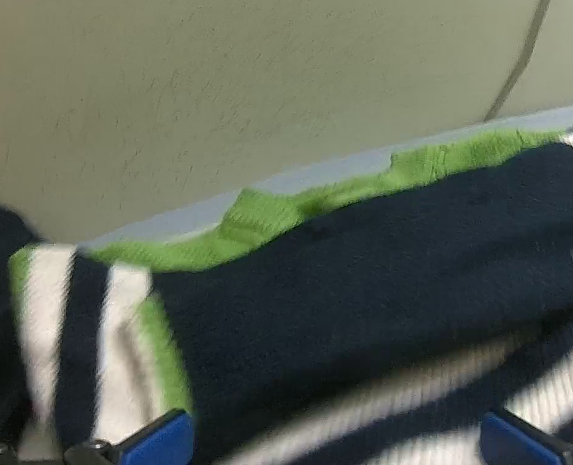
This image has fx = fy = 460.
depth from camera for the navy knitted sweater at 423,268 7.1 in
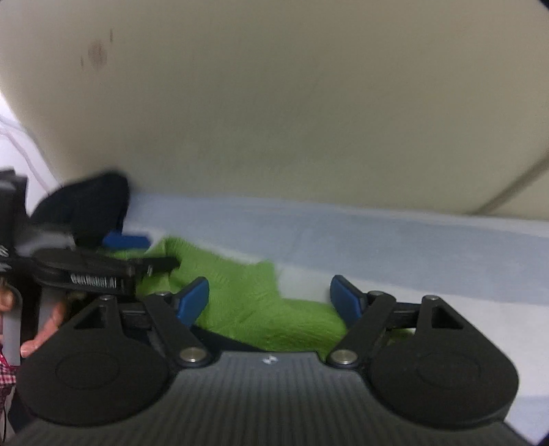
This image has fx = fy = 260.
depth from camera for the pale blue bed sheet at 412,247 6.7 in
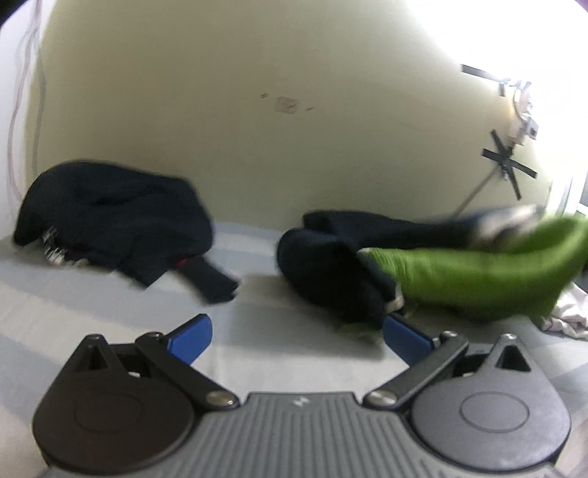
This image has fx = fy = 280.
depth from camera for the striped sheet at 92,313 6.5 in
